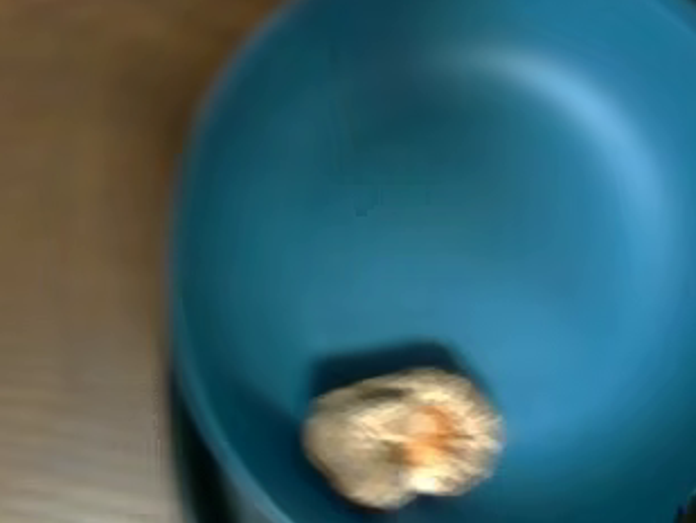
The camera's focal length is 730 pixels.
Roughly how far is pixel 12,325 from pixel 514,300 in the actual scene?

~17.6 cm.

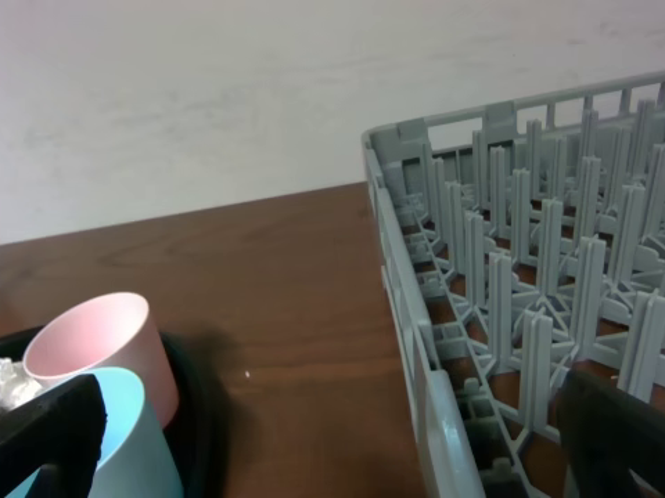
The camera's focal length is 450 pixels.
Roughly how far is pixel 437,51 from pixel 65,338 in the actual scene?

~47.8 cm.

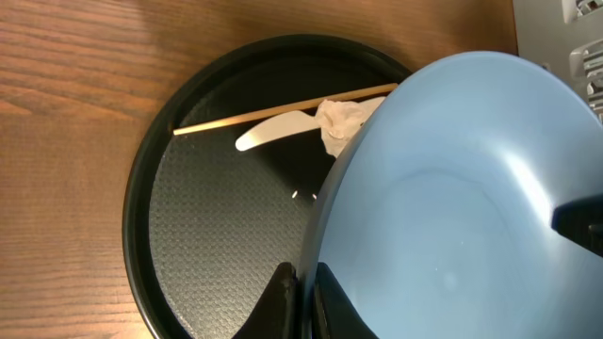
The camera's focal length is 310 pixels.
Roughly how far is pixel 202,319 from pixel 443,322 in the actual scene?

~21.1 cm.

